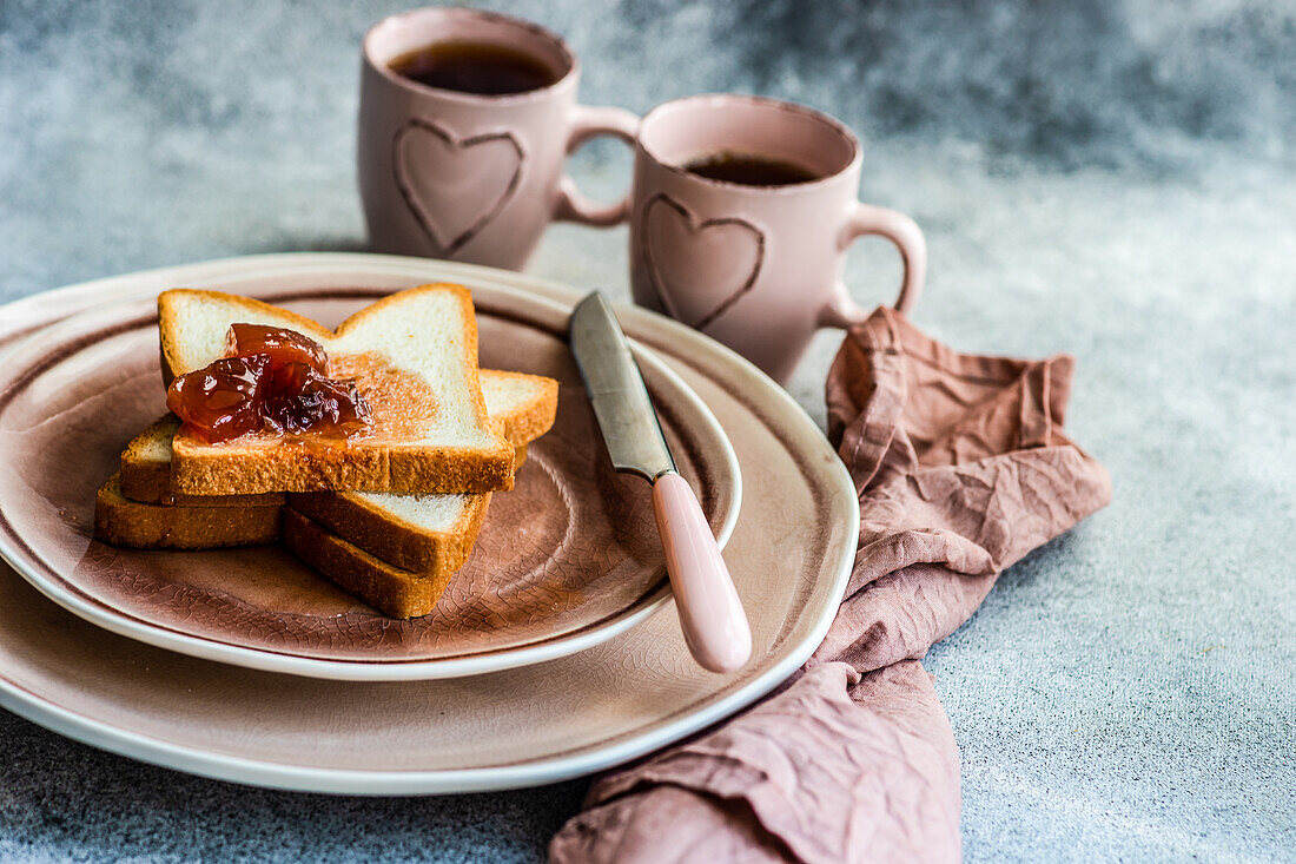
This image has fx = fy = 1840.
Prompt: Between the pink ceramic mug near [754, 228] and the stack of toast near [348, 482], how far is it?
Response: 24.9 cm.

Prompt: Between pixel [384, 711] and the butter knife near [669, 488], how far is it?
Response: 13.0 cm.

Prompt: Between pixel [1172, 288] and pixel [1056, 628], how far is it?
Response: 37.3 cm.

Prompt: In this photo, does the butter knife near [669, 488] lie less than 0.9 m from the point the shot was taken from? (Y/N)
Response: Y.

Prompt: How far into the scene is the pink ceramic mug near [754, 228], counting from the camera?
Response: 80.9 cm.

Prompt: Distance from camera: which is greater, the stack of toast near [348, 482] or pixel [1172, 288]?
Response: Pixel [1172, 288].

